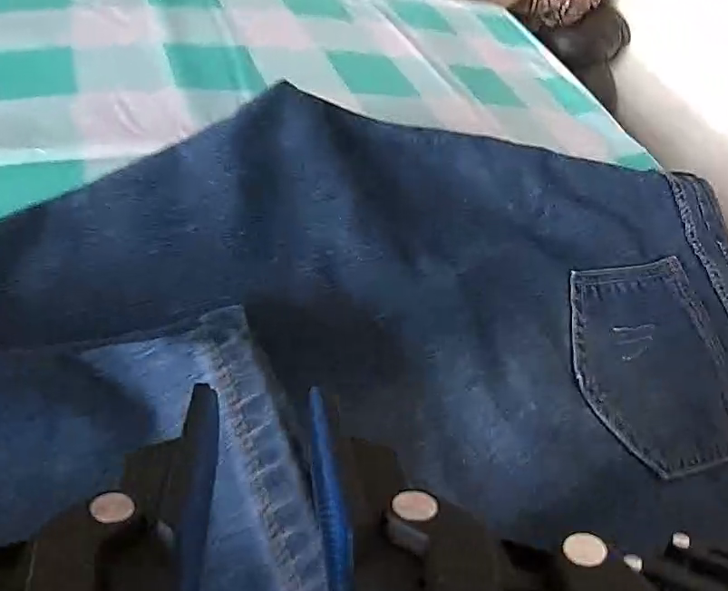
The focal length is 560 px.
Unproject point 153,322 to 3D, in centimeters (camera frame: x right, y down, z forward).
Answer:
(-7.4, 1.0, 18.8)

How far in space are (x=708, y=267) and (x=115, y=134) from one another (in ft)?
1.162

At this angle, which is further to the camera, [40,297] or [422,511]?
[40,297]

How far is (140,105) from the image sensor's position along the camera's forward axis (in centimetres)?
26.5

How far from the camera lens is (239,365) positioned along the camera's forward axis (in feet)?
0.542

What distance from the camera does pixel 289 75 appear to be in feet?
1.086

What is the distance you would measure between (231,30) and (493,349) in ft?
0.890

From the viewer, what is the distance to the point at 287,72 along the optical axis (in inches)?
13.07

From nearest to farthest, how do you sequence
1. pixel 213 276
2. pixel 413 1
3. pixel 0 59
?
pixel 213 276
pixel 0 59
pixel 413 1

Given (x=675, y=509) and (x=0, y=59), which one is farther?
(x=0, y=59)

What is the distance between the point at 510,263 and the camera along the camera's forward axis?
27.0cm

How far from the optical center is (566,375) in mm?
241

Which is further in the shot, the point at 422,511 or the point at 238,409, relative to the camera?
the point at 238,409

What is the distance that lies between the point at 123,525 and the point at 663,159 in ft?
3.827

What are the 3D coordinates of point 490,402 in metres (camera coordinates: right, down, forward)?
(0.051, 0.042, 0.219)

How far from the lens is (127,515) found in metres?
0.074

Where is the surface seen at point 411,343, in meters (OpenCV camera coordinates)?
(0.019, 0.019, 0.220)

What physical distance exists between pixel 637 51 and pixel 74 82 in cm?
108.3

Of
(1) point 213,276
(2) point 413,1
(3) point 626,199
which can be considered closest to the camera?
(1) point 213,276

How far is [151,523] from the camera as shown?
76 millimetres

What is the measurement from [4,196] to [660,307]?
1.105 feet

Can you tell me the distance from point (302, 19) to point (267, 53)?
0.072m

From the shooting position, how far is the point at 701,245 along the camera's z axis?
1.040ft
